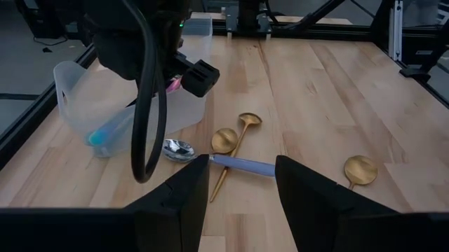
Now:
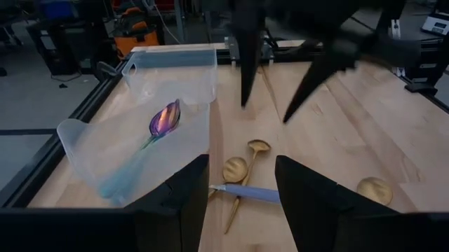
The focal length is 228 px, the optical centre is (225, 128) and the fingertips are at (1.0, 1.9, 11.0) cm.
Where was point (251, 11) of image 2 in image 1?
out of view
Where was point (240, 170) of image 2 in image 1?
[230, 141]
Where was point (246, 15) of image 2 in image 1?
out of view
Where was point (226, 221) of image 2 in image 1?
[212, 190]
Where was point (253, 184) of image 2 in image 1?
[242, 156]
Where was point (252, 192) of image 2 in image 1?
[240, 163]
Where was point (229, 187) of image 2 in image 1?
[218, 157]
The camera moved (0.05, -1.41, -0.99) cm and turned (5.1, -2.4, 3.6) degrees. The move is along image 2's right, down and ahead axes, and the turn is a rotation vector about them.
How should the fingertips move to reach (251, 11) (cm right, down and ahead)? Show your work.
In image 1: out of view, so can't triangulate
Estimated depth ≈ 18.9 cm
Right of the camera = (x - centre x) · depth / focal length = (251 - 225) · 18.9 / 228 = 2.2 cm
Down from the camera = (y - centre y) · depth / focal length = (11 - 128) · 18.9 / 228 = -9.7 cm
Offset = (right, down, depth) - fingertips = (2.2, -9.7, 18.9) - (1.0, 1.9, 11.0) = (1.2, -11.6, 7.9) cm
If I closed now, would that point be between the fingertips? no
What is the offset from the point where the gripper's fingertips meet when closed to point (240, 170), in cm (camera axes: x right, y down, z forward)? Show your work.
In image 1: (230, 141)
Lens distortion: small
With the camera's turn undone = (230, 141) rotated by (-5.1, 2.4, -3.6) degrees = (241, 161)
Disparity in y = 161 - 170 = -9 px, too small to triangulate
Estimated depth ≈ 33.4 cm
Right of the camera = (x - centre x) · depth / focal length = (240 - 225) · 33.4 / 228 = 2.2 cm
Down from the camera = (y - centre y) · depth / focal length = (170 - 128) · 33.4 / 228 = 6.2 cm
Offset = (right, down, depth) - fingertips = (2.2, 6.2, 33.4) - (1.0, 1.9, 11.0) = (1.2, 4.3, 22.4) cm
If I closed now, would that point be between the fingertips? no
